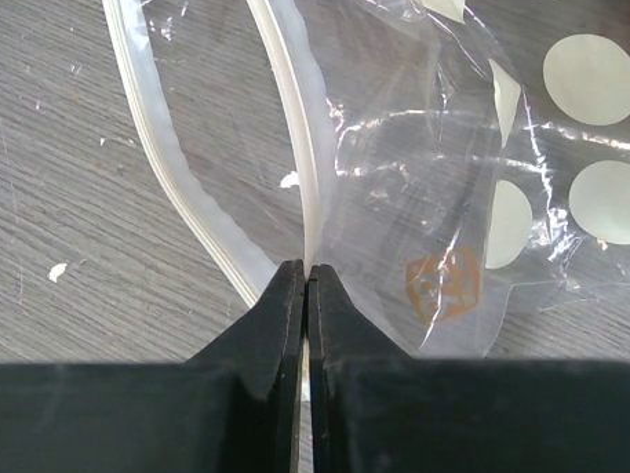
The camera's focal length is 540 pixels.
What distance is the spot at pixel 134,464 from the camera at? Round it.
Roughly 3 centimeters from the viewpoint.
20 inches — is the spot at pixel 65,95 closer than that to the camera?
yes
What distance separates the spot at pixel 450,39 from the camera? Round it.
It's 19 centimeters away.
